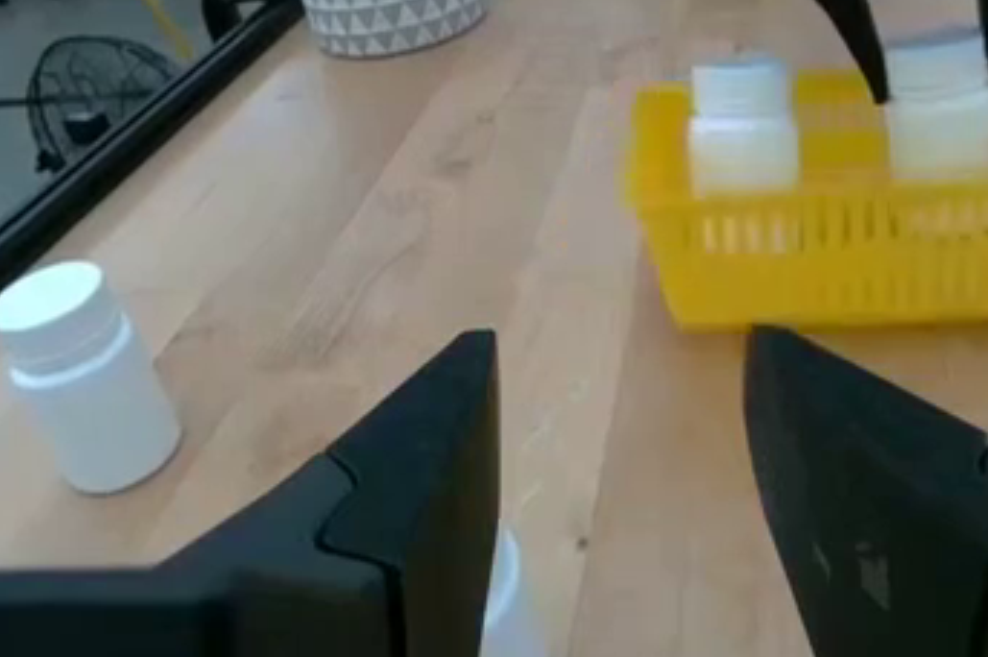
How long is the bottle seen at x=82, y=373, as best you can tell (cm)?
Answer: 7.7 centimetres
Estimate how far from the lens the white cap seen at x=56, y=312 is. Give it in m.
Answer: 0.285 metres
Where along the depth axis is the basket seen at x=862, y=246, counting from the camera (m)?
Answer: 0.288 metres
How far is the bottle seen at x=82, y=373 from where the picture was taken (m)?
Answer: 0.292 metres
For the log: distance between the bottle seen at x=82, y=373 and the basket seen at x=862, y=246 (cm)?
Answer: 24.7 centimetres
